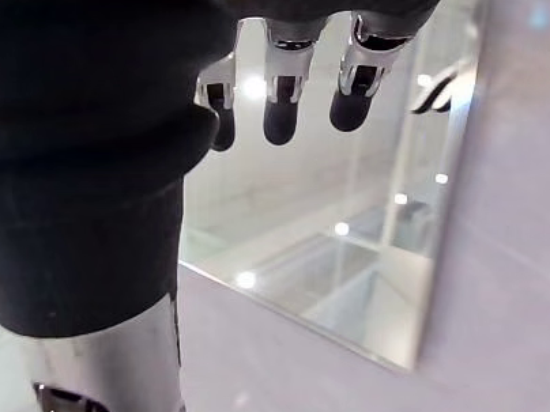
Operator: How far off is the spot at pixel (503, 75) from whoever took this picture?
Robot: 19.8 centimetres.
Operator: What is the depth value of the spot at pixel (249, 313)?
Robot: 36.6 centimetres.
Operator: Looking at this photo, what's the depth of the spot at pixel (121, 370)?
Robot: 6.3 centimetres.
Operator: Give the depth of the spot at pixel (72, 325) relative to the camera.
Robot: 5.8 centimetres.
Operator: Estimate, in the real 3D scene, the distance from the spot at pixel (503, 75) to the spot at pixel (121, 370).
Robot: 20.1 centimetres.
Operator: I'm wondering how far the spot at pixel (249, 313) is from the spot at pixel (82, 361).
Robot: 31.4 centimetres.
